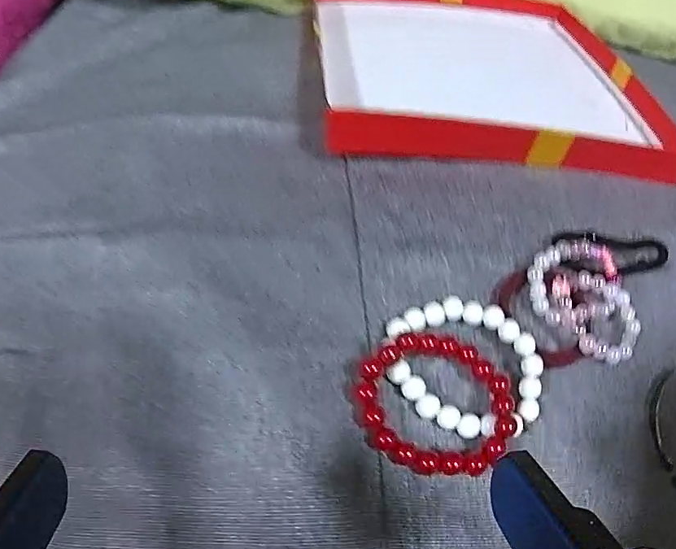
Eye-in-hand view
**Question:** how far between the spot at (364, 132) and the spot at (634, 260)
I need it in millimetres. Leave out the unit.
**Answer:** 171

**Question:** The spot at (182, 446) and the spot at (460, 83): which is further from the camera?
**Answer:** spot at (460, 83)

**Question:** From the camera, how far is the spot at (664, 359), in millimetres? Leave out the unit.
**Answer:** 208

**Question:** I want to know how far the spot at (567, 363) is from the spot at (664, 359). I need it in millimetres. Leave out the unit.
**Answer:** 61

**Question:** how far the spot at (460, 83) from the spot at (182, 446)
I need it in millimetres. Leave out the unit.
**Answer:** 310

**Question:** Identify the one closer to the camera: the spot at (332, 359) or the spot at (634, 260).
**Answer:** spot at (332, 359)

